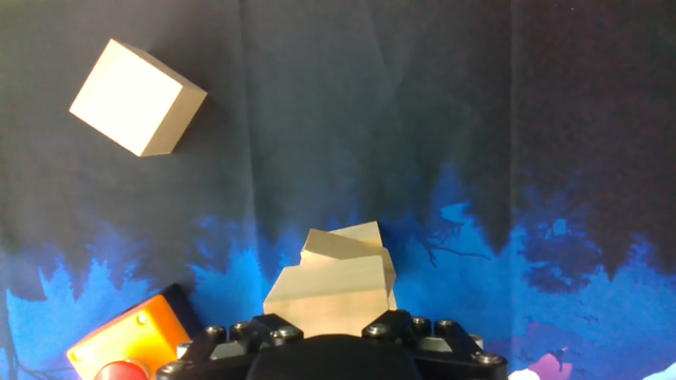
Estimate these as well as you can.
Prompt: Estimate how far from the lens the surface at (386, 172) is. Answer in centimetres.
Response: approximately 40.0 centimetres

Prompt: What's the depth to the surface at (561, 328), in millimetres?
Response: approximately 412 millimetres

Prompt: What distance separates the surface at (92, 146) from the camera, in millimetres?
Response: approximately 402 millimetres

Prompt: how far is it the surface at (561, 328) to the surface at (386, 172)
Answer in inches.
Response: approximately 8.0 inches

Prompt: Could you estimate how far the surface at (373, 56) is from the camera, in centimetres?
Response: approximately 38.9 centimetres

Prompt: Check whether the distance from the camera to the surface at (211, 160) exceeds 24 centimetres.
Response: yep

